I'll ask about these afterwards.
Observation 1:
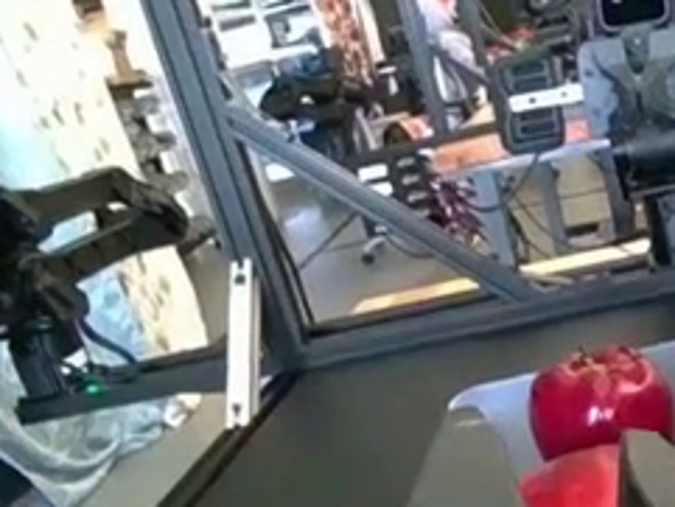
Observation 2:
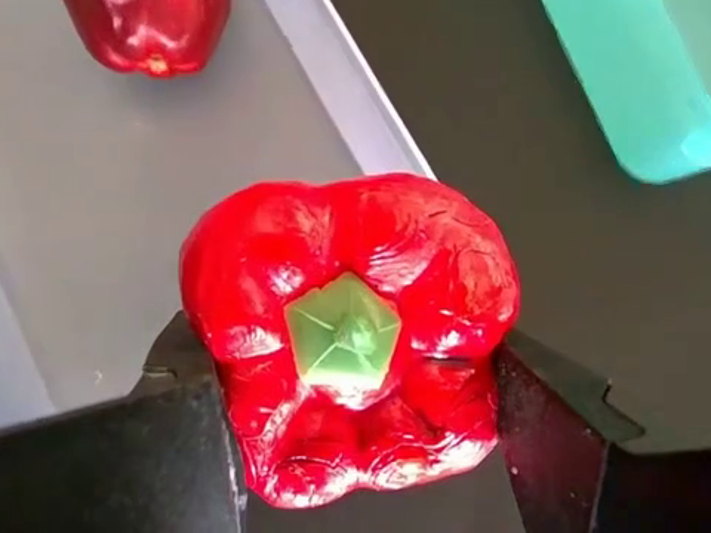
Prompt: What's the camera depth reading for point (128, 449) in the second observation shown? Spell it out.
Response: Six centimetres

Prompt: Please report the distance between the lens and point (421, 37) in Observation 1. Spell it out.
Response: Three hundred twenty-seven centimetres

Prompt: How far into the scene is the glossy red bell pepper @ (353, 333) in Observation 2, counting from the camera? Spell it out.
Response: Nine centimetres

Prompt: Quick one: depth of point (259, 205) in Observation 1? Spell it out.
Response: Eighty-four centimetres

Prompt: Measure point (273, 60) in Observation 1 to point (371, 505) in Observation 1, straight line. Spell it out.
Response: Three hundred thirty-eight centimetres

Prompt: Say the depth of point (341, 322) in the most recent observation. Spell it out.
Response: Nine centimetres

